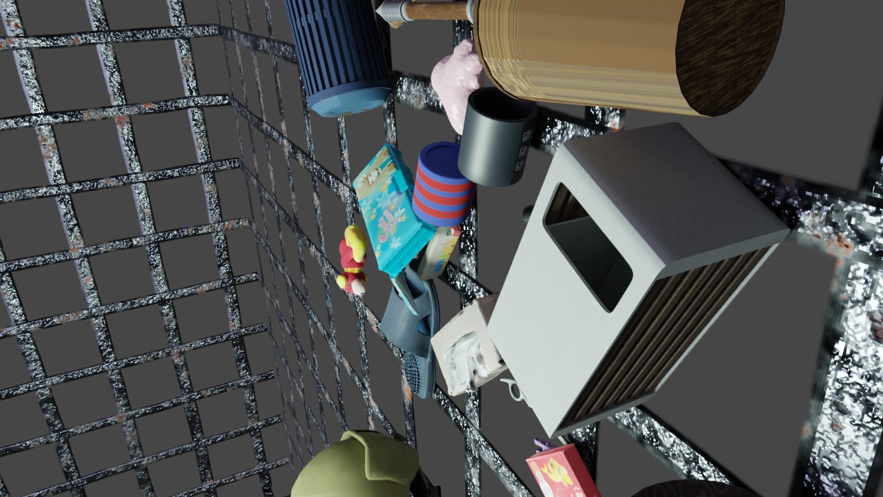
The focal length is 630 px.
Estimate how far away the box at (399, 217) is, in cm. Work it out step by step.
Opposite edges: (370, 160), (417, 313)
Real span: about 23.5 cm
Span in the image = sqrt((417 - 370)^2 + (313 - 160)^2) = 160 px
Distance from the camera = focal length * real span / span in the image = 630 * 23.5 / 160 = 92.5 cm
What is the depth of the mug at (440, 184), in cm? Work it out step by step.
Opposite edges: (445, 141), (445, 227)
Real span: about 10.7 cm
Span in the image = 227 - 141 = 86 px
Distance from the camera = focal length * real span / span in the image = 630 * 10.7 / 86 = 78.4 cm
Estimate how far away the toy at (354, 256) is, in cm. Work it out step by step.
Opposite edges: (356, 224), (350, 293)
Real span: about 13.7 cm
Span in the image = sqrt((356 - 350)^2 + (293 - 224)^2) = 69 px
Distance from the camera = focal length * real span / span in the image = 630 * 13.7 / 69 = 125.1 cm
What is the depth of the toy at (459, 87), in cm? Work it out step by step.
Opposite edges: (467, 39), (459, 134)
Real span: about 10.8 cm
Span in the image = sqrt((467 - 459)^2 + (134 - 39)^2) = 95 px
Distance from the camera = focal length * real span / span in the image = 630 * 10.8 / 95 = 71.6 cm
